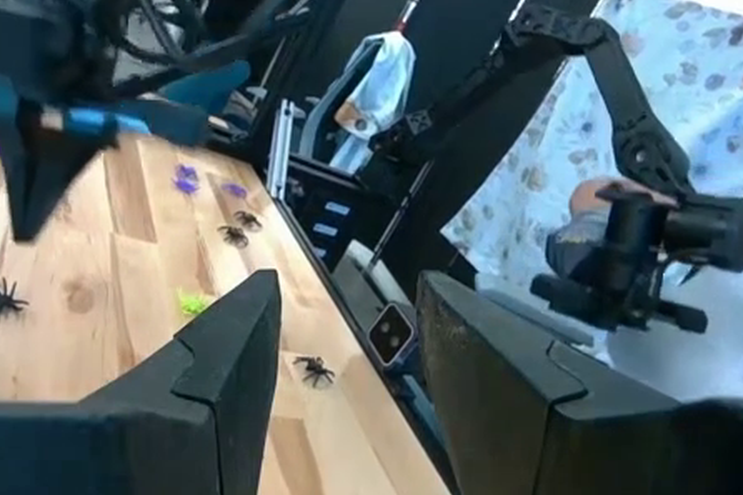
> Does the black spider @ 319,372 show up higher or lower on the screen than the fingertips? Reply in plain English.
In the image, the black spider @ 319,372 appears lower than the fingertips.
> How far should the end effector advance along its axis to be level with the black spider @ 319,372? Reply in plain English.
About 0.265 m along the axis.
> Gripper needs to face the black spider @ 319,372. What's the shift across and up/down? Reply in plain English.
Jog 0.000 m to the left and 0.219 m down.
